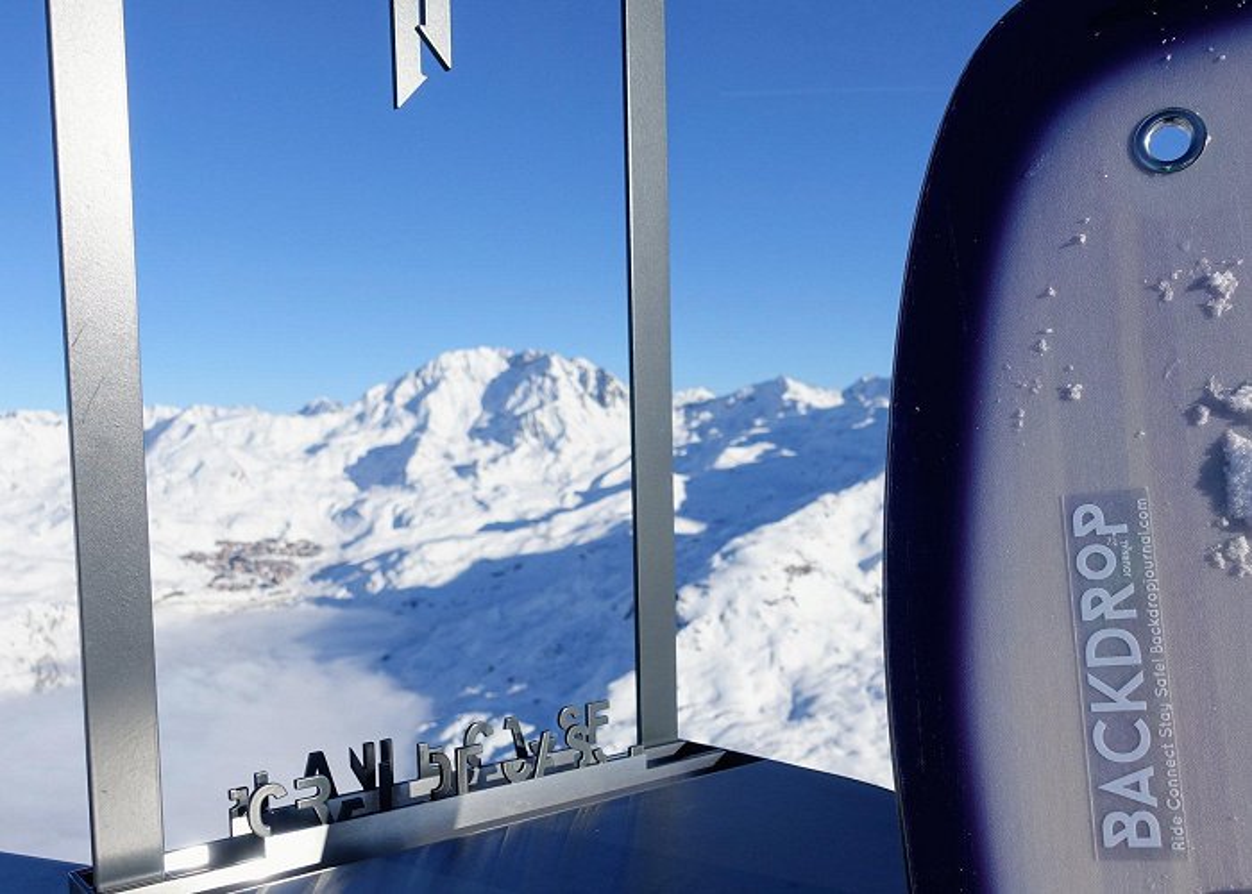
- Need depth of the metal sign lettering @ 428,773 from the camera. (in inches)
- 50.4 inches
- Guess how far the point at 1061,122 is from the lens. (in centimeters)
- 88.4 centimeters
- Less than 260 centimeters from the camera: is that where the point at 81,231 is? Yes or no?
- yes
